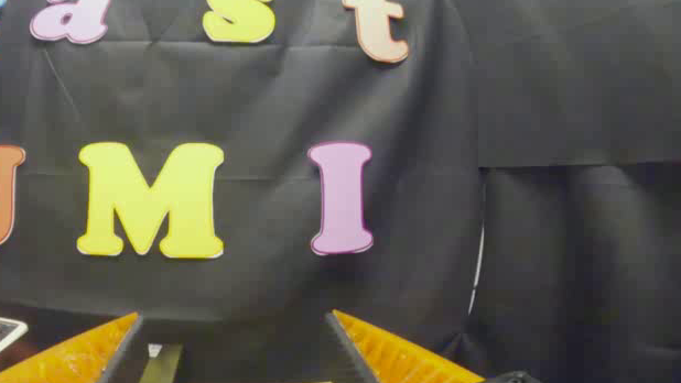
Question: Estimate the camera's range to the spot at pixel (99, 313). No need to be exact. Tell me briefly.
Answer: Looks like 65cm.

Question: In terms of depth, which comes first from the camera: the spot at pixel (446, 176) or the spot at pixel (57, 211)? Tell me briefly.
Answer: Going with the spot at pixel (57, 211).

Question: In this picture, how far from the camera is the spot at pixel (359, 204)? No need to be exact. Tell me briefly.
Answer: Approximately 85cm.

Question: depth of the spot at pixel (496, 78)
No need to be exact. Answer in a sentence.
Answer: It's about 89cm away.

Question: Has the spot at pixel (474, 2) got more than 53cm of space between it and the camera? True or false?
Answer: true

